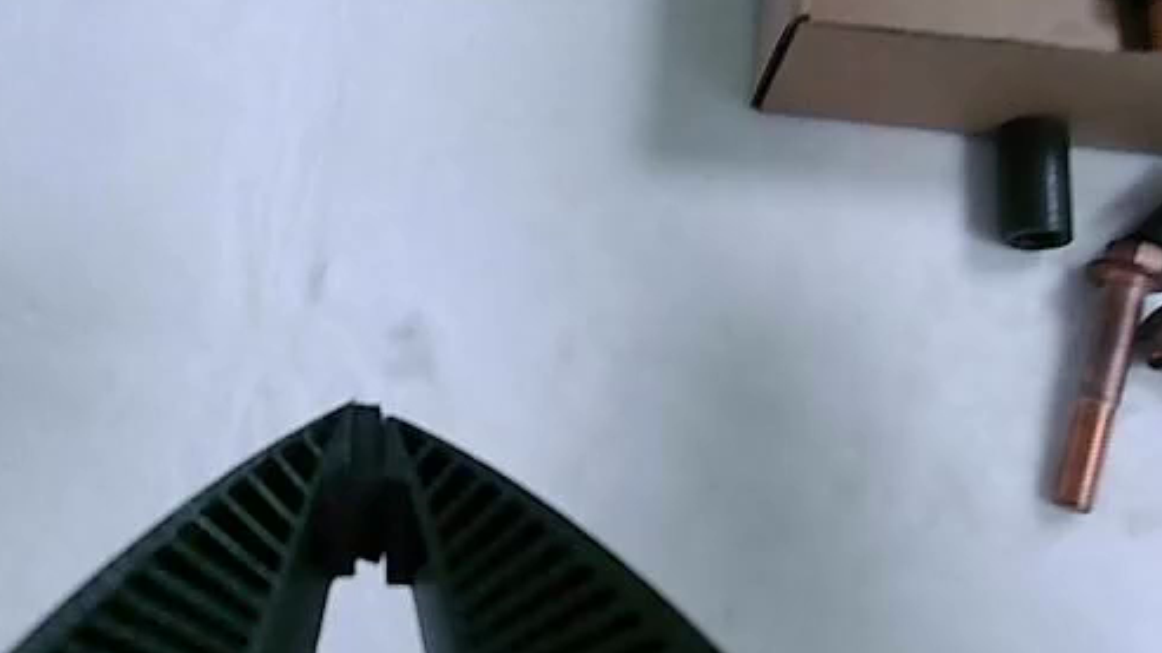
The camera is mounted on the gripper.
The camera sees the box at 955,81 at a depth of 0.282 meters.
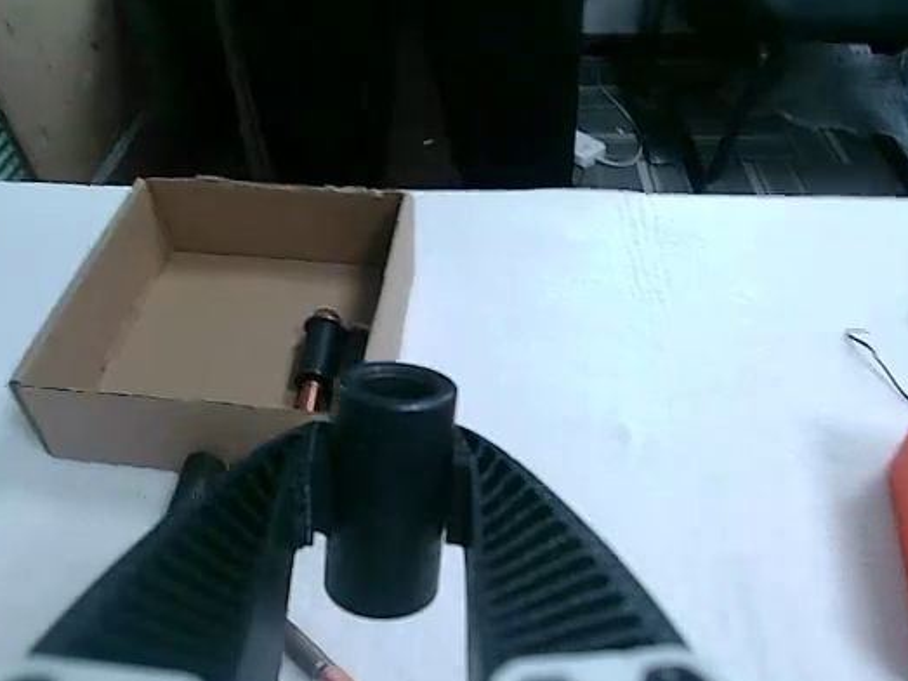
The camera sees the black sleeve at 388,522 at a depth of 0.133 meters.
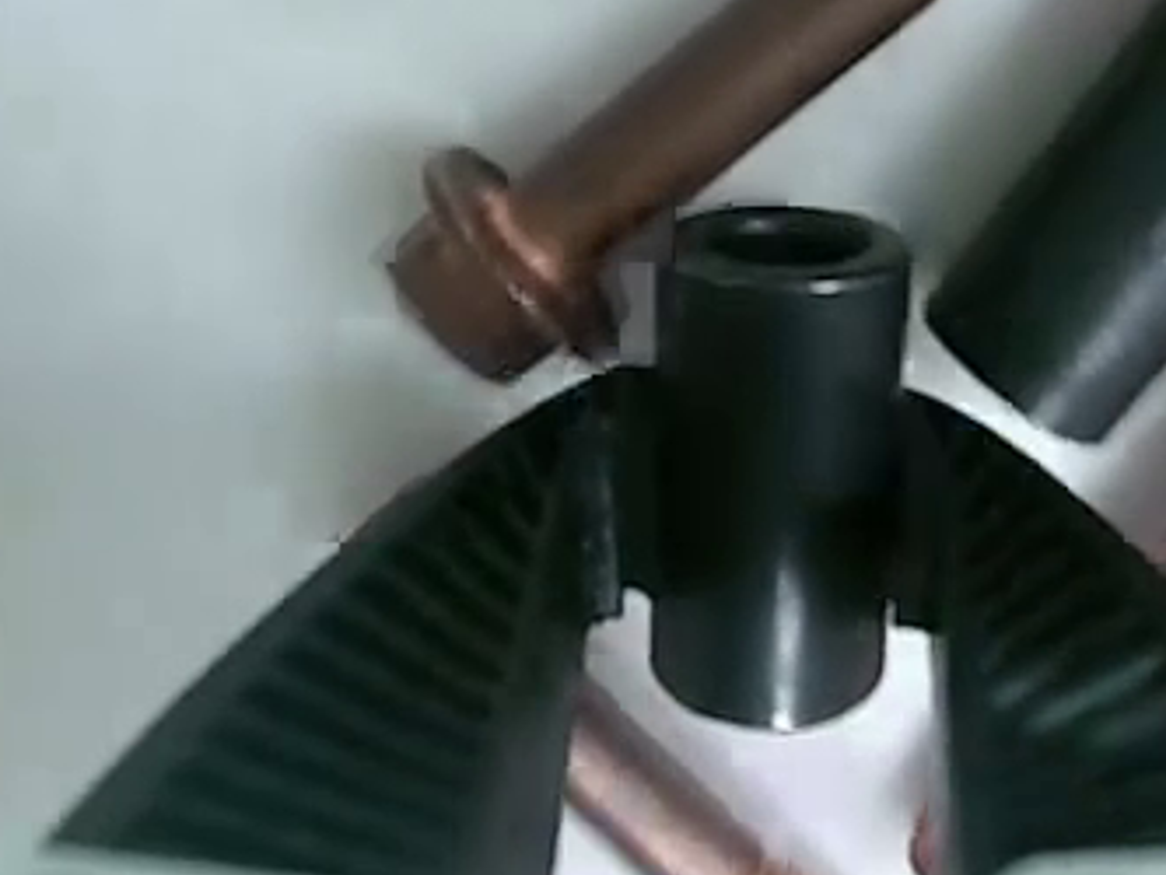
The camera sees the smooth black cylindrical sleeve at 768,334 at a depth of 0.109 meters.
